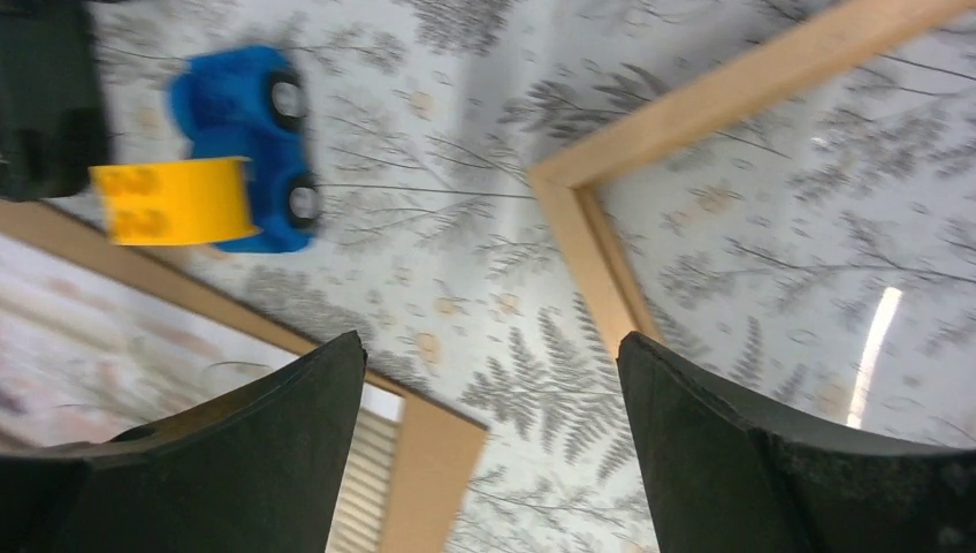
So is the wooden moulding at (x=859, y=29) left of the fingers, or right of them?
right
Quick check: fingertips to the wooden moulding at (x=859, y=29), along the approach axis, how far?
7.5 centimeters
